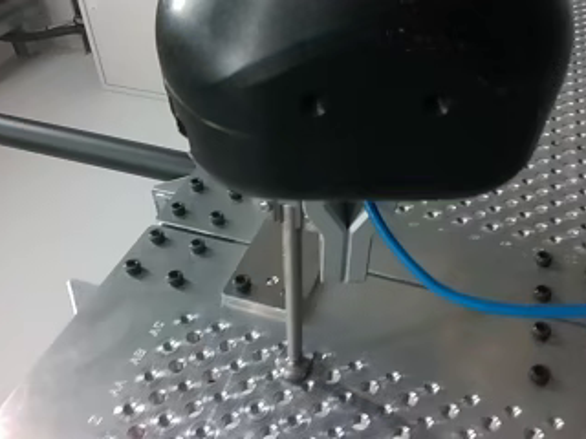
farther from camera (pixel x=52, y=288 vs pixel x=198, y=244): pixel x=52, y=288
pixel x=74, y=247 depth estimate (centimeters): 138
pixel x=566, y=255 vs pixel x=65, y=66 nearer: pixel x=566, y=255
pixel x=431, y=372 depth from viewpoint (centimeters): 29
